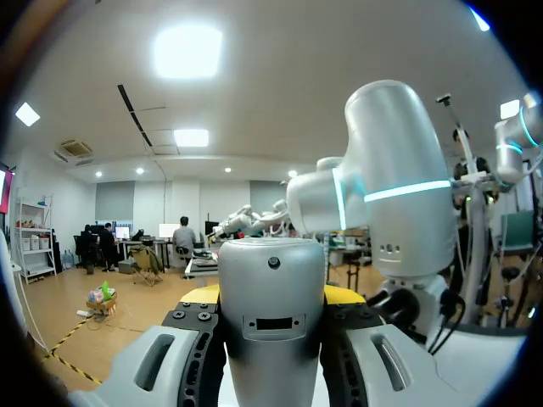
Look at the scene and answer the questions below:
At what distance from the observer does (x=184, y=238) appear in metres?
3.405

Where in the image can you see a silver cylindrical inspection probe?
[271, 322]

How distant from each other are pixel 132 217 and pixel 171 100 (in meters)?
3.899

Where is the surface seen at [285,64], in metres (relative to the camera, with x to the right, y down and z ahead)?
(0.099, -1.502, 1.412)

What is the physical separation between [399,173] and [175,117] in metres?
2.815

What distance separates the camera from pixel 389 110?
0.381 feet

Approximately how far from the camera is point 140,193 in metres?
4.075

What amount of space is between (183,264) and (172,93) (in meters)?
3.823

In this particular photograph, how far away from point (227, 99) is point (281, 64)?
0.866 meters

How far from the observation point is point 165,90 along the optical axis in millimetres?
1455

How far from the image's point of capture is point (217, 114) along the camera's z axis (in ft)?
7.362

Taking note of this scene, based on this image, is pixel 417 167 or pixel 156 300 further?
pixel 156 300

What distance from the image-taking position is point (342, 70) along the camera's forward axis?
1.431 meters

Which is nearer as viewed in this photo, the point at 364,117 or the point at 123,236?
the point at 364,117

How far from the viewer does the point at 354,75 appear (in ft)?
4.854

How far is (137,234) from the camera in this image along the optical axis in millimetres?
3634

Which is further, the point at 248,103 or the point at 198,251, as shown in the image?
the point at 248,103

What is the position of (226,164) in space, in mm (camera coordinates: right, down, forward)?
(-1146, -1052, 4016)
